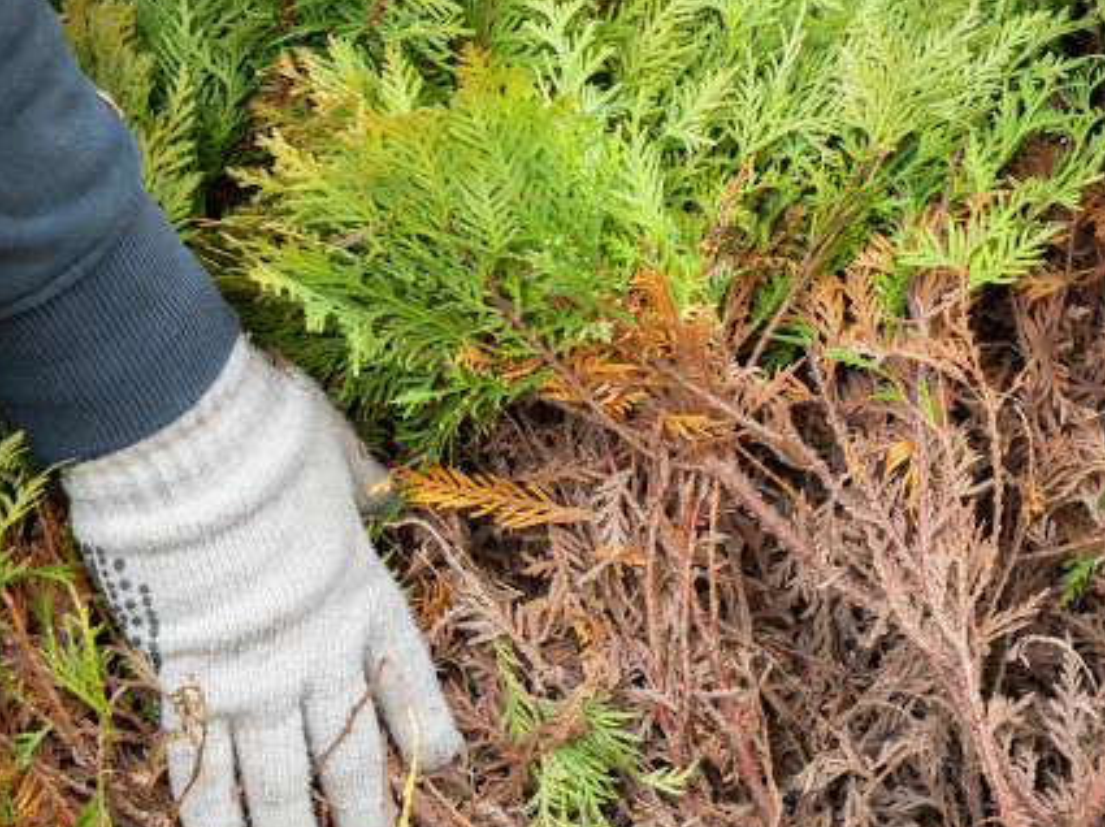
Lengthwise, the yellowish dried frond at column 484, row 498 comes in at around 7.3 centimeters.
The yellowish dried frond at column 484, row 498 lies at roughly 62.9 centimeters from the camera.
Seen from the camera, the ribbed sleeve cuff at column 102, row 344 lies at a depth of 61.6 centimeters.
